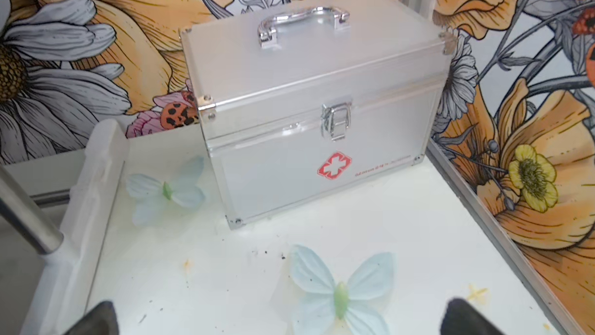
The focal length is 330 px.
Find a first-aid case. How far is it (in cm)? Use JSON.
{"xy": [319, 76], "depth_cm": 29.1}
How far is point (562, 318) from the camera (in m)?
0.297
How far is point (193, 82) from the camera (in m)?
0.292
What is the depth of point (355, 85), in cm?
31.0
